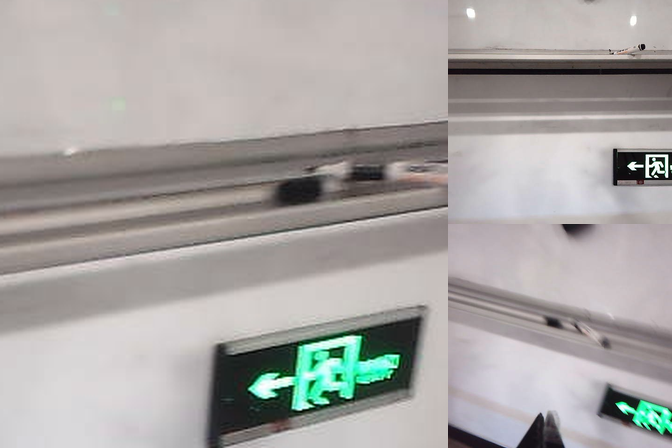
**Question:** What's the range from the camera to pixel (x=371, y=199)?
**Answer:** ~550 millimeters

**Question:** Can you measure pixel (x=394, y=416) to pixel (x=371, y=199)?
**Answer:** ~812 millimeters

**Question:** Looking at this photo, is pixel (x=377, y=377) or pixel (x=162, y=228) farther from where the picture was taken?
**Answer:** Pixel (x=377, y=377)

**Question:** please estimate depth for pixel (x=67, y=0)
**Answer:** ~456 millimeters

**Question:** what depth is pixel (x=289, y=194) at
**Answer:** ~553 millimeters

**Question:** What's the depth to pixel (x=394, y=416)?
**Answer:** ~1270 millimeters

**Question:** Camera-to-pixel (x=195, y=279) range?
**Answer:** ~968 millimeters

